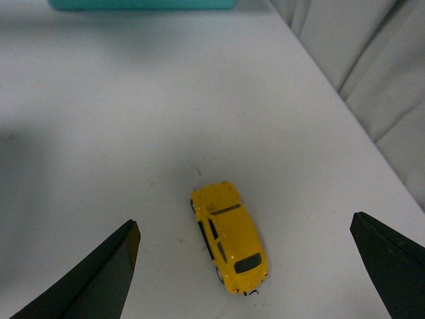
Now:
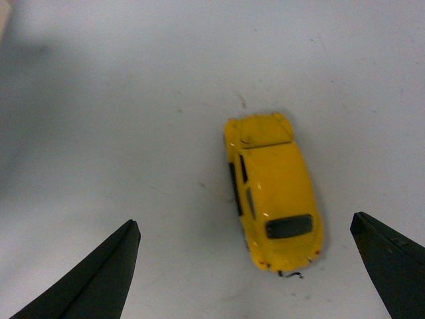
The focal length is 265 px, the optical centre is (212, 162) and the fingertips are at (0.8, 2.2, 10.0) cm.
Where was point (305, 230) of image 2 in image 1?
[257, 263]
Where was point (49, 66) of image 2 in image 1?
[23, 153]
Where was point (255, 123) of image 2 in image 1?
[214, 192]
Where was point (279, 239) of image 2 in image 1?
[243, 272]
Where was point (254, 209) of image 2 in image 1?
[225, 256]
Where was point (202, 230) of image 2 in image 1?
[188, 275]
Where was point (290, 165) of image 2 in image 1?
[243, 222]
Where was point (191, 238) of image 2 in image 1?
[180, 282]
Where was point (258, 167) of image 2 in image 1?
[223, 226]
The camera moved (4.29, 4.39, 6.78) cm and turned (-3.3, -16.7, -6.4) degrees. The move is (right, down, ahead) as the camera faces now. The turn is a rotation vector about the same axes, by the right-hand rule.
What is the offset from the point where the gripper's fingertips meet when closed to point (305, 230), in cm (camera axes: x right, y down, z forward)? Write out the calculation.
In image 1: (257, 263)
Lens distortion: small
Without the rotation = (257, 263) rotated by (3.3, 16.7, 6.4) degrees = (329, 263)
Parallax in y = 263 - 230 = 33 px
Pixels from centre = 263 - 162 = 101 px
Depth = (focal length * move down - pixels from centre * move ahead) / parallax = (265 * 4.39 - 101 * 6.78) / 33 = (1163.35 - 684.78) / 33 = 478.57 / 33 = 14.5 cm
Right of the camera = (x - centre x) * depth / focal length = (305 - 212) * 14.5 / 265 = 5.1 cm
Down from the camera = (y - centre y) * depth / focal length = (230 - 162) * 14.5 / 265 = 3.7 cm
Offset = (right, down, depth) - fingertips = (5.1, 3.7, 14.5) - (0.8, 2.2, 10.0) = (4.3, 1.5, 4.5) cm
If I closed now, would that point be between the fingertips? no
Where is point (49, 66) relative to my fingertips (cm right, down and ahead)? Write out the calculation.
In image 1: (23, 153)
Lens distortion: small
Without the rotation = (23, 153) rotated by (3.3, 16.7, 6.4) degrees = (124, 126)
Parallax in x = 124 - 49 = 75 px
Pixels from centre = 124 - 212 = -88 px
Depth = (focal length * move right - pixels from centre * move ahead) / parallax = (265 * 4.29 - (-88) * 6.78) / 75 = (1136.85 - (-596.64)) / 75 = 1733.49 / 75 = 23.1 cm
Right of the camera ≈ -14.4 cm
Down from the camera ≈ -8.5 cm
Offset = (right, down, depth) - fingertips = (-14.4, -8.5, 23.1) - (0.8, 2.2, 10.0) = (-15.2, -10.7, 13.1) cm
If I closed now, would that point be between the fingertips? no
